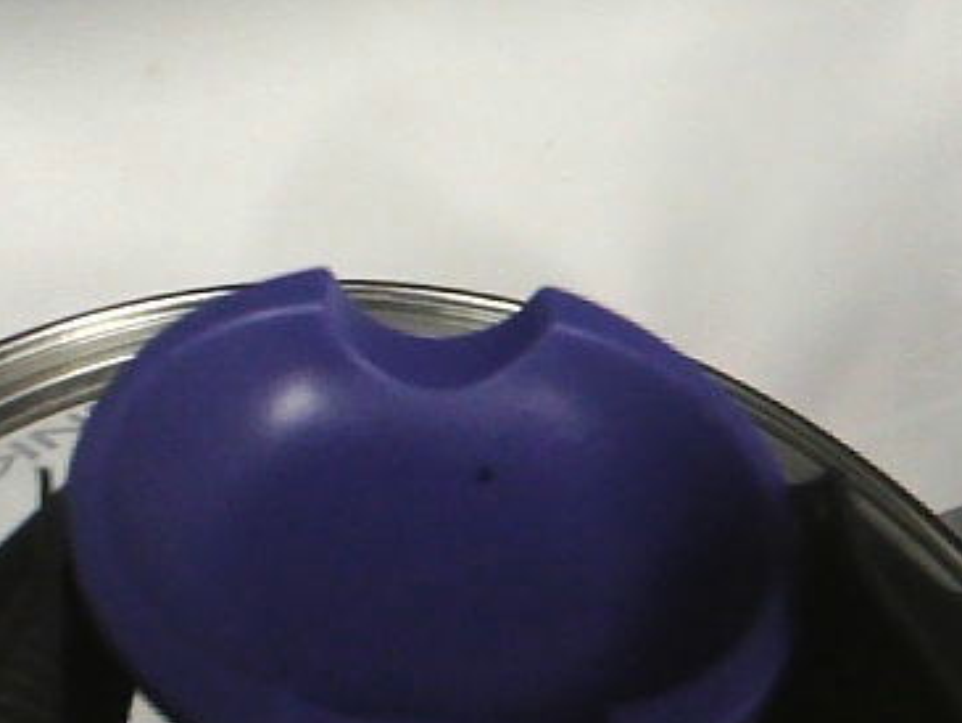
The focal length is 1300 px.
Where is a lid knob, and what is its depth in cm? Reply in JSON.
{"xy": [433, 579], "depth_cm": 11.2}
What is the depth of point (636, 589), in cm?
11.1
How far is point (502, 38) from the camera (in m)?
0.326
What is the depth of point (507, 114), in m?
0.336
